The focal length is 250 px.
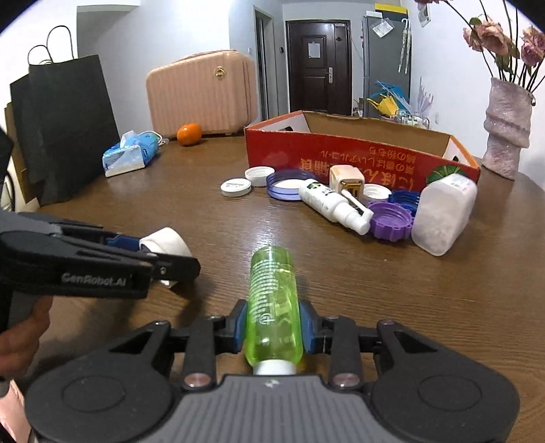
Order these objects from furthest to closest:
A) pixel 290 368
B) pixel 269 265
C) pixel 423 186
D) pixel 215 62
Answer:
pixel 215 62 → pixel 423 186 → pixel 269 265 → pixel 290 368

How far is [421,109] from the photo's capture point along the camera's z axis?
1795mm

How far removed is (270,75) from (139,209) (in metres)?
4.104

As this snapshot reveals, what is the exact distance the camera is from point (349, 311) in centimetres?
16.9

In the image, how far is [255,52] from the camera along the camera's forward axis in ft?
8.943

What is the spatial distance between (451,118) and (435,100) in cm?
41.7

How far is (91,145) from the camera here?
1.470 ft

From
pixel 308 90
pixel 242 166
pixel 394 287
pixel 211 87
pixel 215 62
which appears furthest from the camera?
pixel 308 90

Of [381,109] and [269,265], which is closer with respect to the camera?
[269,265]

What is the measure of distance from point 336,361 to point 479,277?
208 millimetres

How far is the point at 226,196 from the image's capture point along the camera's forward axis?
0.322m

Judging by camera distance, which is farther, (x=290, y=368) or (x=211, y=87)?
(x=211, y=87)

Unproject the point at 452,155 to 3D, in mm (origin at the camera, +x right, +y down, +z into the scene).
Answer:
(314, -160, 344)

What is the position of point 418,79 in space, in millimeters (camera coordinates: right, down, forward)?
(1426, -1641, 1787)

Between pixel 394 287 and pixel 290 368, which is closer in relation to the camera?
pixel 290 368

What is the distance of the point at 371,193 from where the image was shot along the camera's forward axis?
0.277m

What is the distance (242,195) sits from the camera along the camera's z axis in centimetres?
32.1

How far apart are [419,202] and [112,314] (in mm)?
286

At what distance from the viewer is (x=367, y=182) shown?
0.992 feet

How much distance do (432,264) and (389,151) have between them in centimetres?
14.4

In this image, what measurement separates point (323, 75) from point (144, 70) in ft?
10.026

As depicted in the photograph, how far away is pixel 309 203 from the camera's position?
0.276 m

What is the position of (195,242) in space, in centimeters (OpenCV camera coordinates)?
(-7.9, -0.3, 24.6)
